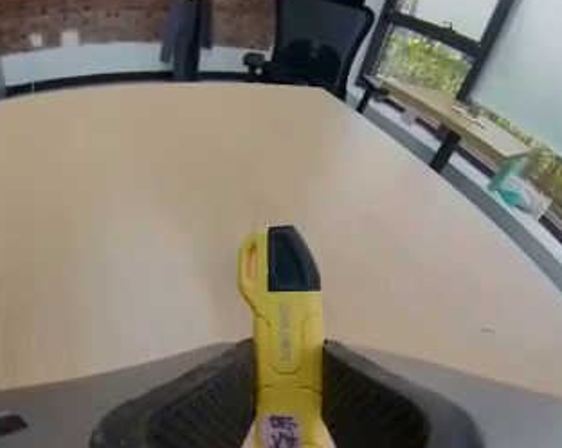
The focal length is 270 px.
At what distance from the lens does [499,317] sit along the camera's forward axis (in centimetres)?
22.9

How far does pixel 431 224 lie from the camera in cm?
30.9

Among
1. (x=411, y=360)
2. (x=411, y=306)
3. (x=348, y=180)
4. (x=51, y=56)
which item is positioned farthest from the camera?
(x=51, y=56)

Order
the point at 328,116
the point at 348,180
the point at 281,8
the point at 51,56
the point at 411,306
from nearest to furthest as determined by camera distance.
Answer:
the point at 411,306
the point at 348,180
the point at 328,116
the point at 281,8
the point at 51,56

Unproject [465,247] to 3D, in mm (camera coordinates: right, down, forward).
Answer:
(222, 30, 293)

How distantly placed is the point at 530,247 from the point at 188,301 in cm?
177.2

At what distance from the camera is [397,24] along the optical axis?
1.657m

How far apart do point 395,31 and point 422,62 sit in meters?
0.341

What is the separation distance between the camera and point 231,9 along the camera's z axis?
6.399ft

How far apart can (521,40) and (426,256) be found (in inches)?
72.09

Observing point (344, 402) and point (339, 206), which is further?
point (339, 206)

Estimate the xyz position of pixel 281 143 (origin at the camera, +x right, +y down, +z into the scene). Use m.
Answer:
(0.001, -0.108, 0.357)

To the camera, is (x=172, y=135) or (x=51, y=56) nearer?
(x=172, y=135)

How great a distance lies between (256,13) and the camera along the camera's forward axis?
2075mm

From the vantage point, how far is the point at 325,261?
0.761 feet

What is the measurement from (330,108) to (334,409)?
1.642ft

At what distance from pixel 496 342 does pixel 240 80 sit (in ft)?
8.950

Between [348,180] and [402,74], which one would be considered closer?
[348,180]

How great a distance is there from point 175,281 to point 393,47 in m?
2.296

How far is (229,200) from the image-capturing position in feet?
0.850

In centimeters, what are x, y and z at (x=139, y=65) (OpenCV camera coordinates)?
(-115.3, -127.3, 190.1)

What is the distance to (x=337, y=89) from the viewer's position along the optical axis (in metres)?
1.334

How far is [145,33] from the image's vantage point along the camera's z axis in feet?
5.742
